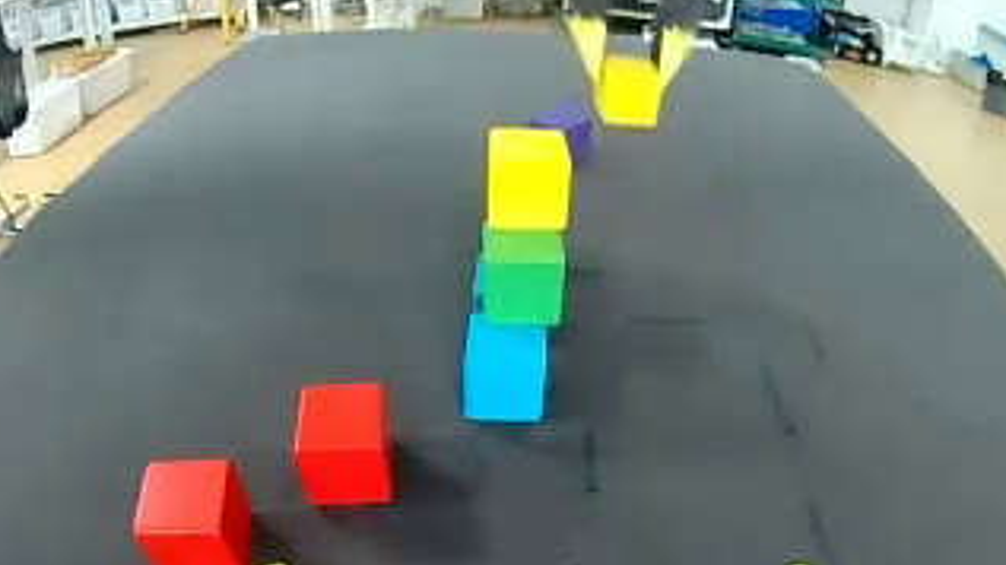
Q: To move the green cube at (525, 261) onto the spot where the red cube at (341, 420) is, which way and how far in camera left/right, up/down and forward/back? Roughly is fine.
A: Left by 6 cm, down by 6 cm, back by 3 cm.
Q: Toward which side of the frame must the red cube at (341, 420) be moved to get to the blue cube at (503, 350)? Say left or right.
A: Right.
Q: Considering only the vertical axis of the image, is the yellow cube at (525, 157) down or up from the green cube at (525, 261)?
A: Up.
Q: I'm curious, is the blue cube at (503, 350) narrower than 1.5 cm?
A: No.
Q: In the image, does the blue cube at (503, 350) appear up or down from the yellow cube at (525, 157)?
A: Down.
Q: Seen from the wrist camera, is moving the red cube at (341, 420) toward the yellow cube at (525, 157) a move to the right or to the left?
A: Right.
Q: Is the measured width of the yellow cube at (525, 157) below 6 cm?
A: Yes.
